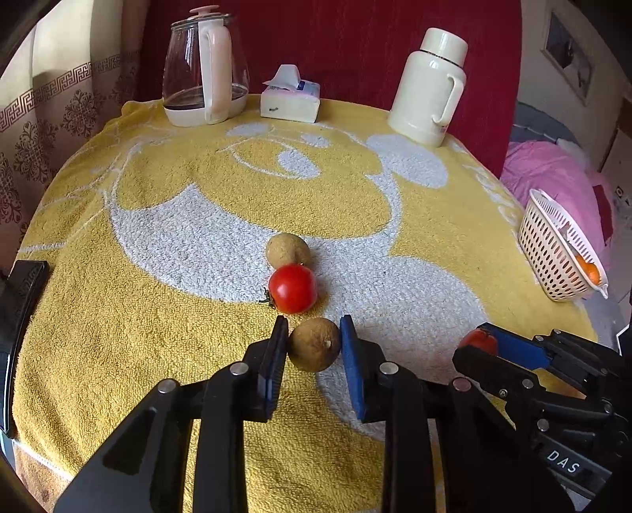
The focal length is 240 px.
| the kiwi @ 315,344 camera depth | 4 in. |
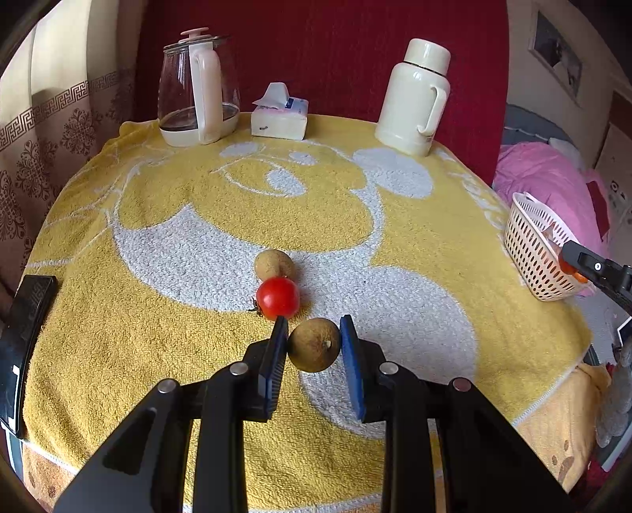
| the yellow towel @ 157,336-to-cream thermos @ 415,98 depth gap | 8 in. |
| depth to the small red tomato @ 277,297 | 6 in. |
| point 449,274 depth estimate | 8 in. |
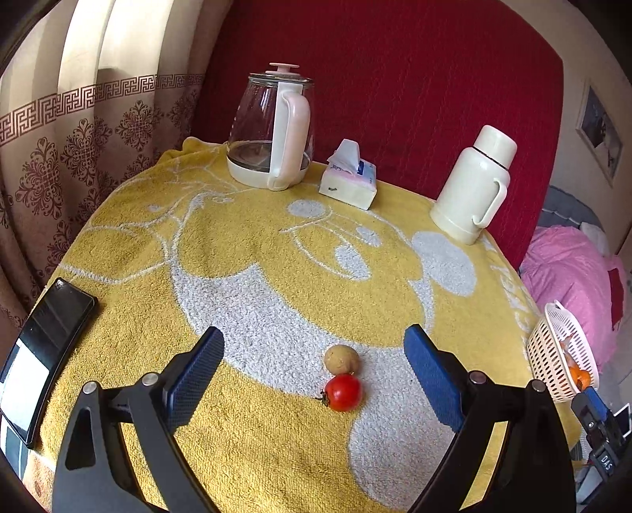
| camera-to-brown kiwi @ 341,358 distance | 7 in. |
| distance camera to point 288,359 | 7 in. |
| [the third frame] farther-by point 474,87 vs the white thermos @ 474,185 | 12 in. |
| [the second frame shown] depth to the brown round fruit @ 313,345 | 4 in. |
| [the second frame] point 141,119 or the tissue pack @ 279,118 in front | The tissue pack @ 279,118. |
